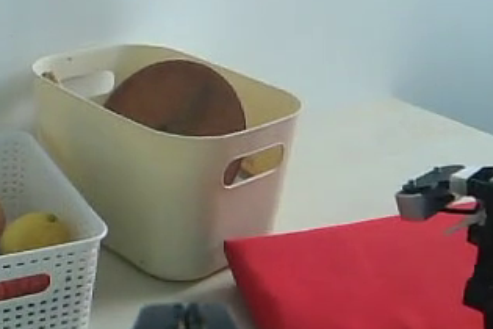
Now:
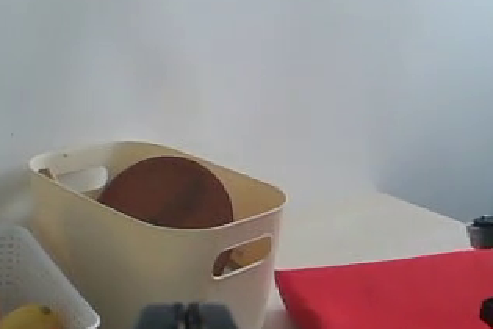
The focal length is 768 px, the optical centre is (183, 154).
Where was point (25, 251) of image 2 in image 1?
[30, 158]
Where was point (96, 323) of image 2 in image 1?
[103, 232]
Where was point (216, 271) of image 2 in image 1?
[227, 180]
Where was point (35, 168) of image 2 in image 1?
[38, 72]
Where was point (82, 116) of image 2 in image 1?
[87, 17]
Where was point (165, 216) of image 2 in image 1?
[174, 123]
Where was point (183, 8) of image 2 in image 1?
out of view
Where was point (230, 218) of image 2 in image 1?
[242, 125]
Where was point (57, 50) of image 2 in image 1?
out of view
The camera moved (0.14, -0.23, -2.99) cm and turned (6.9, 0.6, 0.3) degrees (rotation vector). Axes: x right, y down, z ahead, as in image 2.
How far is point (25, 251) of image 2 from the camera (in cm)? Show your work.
Same point in image 1: (30, 158)
Lens distortion: small
Corrected for the turn = (30, 158) rotated by (-6.9, -0.6, -0.3) degrees = (21, 252)
Shift in x = 21 - 25 = -4 px, too small to triangulate
Depth by eye ≈ 73.1 cm
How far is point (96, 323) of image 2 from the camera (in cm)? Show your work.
Same point in image 1: (103, 232)
Lens distortion: small
Corrected for the turn = (103, 232) rotated by (-6.9, -0.6, -0.3) degrees = (94, 328)
Shift in y = 328 - 323 = 5 px, too small to triangulate
Depth by eye ≈ 58.4 cm
